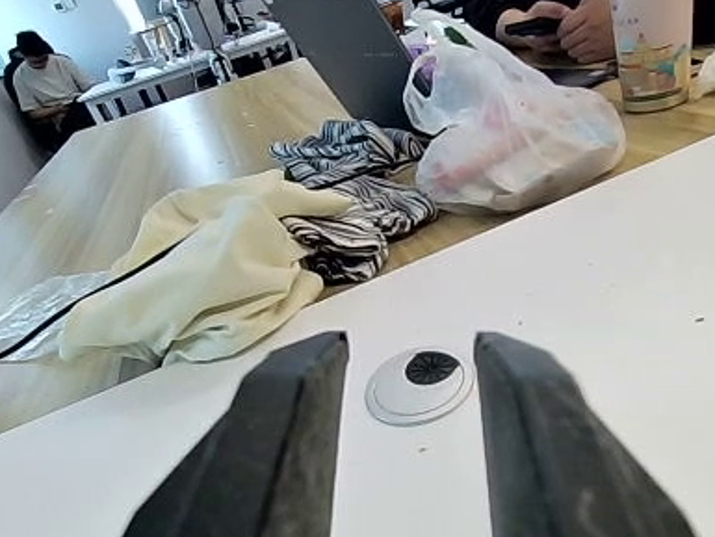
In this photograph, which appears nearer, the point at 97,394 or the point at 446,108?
the point at 97,394

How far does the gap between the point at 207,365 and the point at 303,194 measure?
0.146 meters

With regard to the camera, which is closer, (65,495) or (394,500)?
(394,500)

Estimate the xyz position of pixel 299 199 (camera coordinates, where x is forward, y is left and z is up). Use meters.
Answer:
(0.428, 0.043, 0.051)

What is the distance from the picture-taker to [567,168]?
459 millimetres

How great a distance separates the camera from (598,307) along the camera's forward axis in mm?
299

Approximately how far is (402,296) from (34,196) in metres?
0.803

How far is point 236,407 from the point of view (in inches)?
2.84

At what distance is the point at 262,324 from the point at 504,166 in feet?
0.760

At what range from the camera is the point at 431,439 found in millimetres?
256

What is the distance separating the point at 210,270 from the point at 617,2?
0.498 metres

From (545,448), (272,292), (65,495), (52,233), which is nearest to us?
(545,448)

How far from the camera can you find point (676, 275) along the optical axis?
11.92 inches

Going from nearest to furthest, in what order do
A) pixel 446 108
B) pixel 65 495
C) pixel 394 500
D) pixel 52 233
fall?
pixel 394 500
pixel 65 495
pixel 446 108
pixel 52 233

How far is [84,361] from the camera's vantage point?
42.4 cm

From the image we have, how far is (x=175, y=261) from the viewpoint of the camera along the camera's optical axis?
38.4 cm

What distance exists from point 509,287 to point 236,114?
846 mm

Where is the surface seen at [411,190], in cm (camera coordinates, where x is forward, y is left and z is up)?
(52.3, -5.1, 7.2)

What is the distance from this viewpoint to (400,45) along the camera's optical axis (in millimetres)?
585

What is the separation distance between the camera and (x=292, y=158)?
2.243 ft

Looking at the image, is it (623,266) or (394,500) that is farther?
(623,266)

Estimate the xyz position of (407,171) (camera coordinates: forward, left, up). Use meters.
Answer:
(0.615, -0.056, 0.105)

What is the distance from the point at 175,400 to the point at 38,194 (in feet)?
2.481
